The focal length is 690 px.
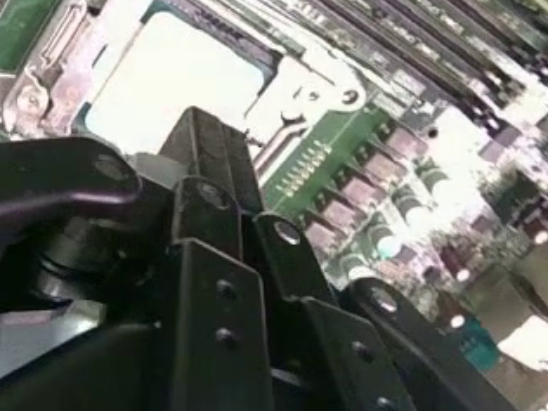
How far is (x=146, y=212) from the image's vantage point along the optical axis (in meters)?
0.114

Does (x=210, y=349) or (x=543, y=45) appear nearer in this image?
(x=210, y=349)

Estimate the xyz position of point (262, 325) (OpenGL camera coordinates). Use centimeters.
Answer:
(-0.2, -1.6, -9.1)

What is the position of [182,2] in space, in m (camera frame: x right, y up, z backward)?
(-0.026, 0.057, -0.190)

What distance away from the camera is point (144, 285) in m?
0.102

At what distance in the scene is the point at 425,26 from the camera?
211 millimetres

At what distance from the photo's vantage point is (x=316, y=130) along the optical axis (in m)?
0.226

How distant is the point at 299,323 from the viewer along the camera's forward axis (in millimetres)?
103

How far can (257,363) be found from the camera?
0.272 ft

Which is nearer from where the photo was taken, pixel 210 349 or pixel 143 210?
pixel 210 349

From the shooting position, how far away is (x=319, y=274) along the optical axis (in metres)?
0.121

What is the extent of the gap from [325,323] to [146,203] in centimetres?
3.7

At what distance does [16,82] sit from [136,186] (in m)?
0.104

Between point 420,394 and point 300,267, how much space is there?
0.027 m

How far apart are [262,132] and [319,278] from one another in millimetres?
104

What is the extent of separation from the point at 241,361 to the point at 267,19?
13.9 centimetres

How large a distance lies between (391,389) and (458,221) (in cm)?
17.3

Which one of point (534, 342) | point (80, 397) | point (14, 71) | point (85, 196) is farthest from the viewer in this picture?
point (534, 342)

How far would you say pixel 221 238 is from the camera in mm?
111

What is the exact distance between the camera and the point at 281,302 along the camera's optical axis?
10.7 centimetres

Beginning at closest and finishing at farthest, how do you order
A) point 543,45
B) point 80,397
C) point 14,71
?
point 80,397
point 14,71
point 543,45

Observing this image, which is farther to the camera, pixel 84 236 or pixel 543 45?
pixel 543 45

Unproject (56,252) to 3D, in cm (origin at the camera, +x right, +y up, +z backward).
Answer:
(-3.4, -0.7, -10.3)
